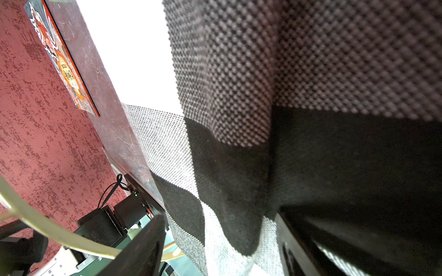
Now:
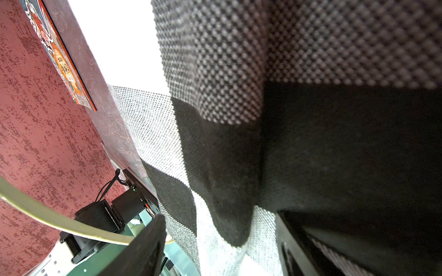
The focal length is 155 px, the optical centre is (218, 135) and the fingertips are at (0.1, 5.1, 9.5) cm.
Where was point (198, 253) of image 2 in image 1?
[206, 263]
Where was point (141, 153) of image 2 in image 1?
[151, 165]
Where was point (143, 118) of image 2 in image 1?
[155, 133]
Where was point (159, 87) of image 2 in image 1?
[173, 108]
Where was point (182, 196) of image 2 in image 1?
[190, 207]
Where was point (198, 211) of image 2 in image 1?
[207, 221]
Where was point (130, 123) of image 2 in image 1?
[142, 138]
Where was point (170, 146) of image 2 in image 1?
[180, 160]
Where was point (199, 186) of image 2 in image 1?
[209, 197]
